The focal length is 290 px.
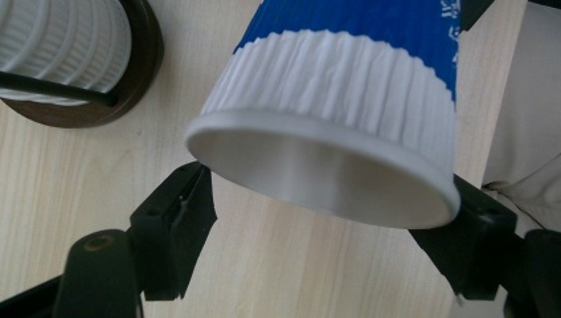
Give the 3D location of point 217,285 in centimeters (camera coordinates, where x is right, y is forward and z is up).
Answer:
(-4.4, 19.6, -8.6)

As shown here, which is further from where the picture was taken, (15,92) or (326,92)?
(15,92)

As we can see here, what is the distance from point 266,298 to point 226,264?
0.037 metres

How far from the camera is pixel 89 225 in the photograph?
0.192 metres

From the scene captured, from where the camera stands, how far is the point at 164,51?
0.605 ft

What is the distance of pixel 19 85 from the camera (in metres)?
0.112

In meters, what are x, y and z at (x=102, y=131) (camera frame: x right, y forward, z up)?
(-0.117, 0.187, 0.018)

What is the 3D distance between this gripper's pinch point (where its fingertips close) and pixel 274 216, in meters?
0.086

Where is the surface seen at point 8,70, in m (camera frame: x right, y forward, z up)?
(-0.106, 0.111, 0.034)

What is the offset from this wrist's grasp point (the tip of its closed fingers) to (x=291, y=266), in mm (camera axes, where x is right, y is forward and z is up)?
(-2, 82, -66)

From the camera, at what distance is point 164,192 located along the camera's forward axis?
75 millimetres

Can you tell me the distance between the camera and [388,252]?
196 millimetres

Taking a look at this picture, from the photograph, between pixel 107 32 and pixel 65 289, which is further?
pixel 107 32

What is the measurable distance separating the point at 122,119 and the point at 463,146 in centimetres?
22.7

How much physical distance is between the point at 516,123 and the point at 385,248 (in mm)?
200

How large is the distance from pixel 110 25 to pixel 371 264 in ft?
0.701

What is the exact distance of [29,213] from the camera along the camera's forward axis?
0.624 ft

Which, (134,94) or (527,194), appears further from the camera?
(527,194)

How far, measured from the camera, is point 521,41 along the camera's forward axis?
0.865ft

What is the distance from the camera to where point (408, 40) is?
60mm

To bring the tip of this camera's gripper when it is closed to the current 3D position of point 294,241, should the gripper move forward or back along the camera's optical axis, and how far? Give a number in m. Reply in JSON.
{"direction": "forward", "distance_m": 0.081}

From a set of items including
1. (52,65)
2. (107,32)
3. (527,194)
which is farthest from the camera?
(527,194)

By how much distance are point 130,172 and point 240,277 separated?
0.334ft

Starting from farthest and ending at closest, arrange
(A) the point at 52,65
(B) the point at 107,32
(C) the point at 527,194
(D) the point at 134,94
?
(C) the point at 527,194 > (D) the point at 134,94 > (B) the point at 107,32 > (A) the point at 52,65

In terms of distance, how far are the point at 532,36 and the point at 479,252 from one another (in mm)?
304

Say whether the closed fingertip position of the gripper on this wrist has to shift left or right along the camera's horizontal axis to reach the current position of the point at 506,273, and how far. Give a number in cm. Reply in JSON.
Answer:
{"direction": "right", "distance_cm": 4.4}

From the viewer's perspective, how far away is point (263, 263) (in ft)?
0.641
